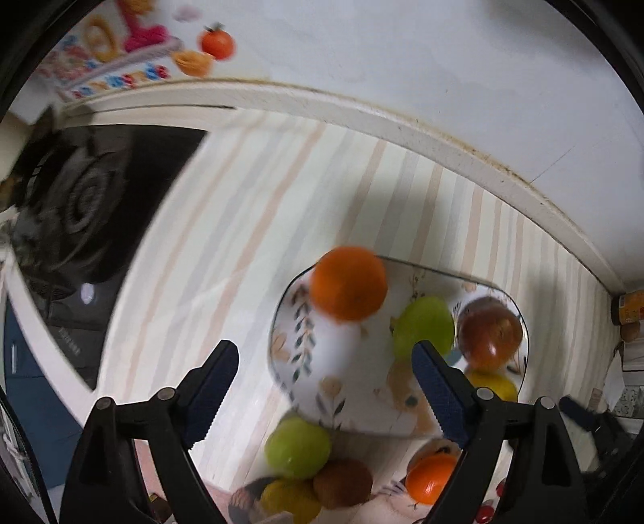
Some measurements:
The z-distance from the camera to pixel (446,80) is 16.6 cm.
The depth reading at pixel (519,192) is 23.9 cm.
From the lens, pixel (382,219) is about 25.5 cm away.
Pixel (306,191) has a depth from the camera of 26.0 cm.
